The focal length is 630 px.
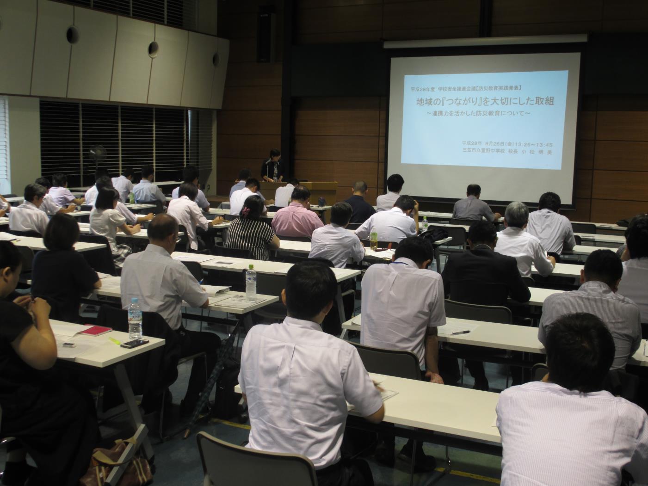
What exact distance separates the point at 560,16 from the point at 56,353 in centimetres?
1040

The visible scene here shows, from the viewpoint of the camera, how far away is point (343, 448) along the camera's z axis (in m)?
2.80

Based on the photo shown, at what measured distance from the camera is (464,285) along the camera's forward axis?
175 inches

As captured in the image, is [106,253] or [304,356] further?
[106,253]

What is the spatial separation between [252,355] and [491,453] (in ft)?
3.47

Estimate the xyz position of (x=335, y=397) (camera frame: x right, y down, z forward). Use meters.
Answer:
(0.04, 0.53, 2.16)

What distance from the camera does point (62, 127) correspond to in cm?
1080

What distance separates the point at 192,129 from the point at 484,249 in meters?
10.4

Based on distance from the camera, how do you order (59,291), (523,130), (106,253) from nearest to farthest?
(59,291) < (106,253) < (523,130)

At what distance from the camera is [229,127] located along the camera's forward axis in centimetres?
1386

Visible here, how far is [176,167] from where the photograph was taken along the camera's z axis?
44.2 ft

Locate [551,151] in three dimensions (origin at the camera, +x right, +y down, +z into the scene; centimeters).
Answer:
(380, -153, 1060)

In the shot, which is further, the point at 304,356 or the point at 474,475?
the point at 474,475

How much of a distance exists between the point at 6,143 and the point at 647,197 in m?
10.2

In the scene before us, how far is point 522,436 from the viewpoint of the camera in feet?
5.93

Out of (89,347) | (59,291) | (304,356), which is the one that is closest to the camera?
(304,356)

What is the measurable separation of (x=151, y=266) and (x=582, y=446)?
2660 millimetres

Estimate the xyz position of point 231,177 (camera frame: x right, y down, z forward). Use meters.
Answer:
(-2.03, -1.44, 13.96)

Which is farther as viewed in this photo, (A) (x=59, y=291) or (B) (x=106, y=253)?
(B) (x=106, y=253)

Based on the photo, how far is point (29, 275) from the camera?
6121mm

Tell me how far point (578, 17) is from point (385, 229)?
6528mm

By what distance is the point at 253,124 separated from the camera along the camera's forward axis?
13.5 metres

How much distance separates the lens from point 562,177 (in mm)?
10562
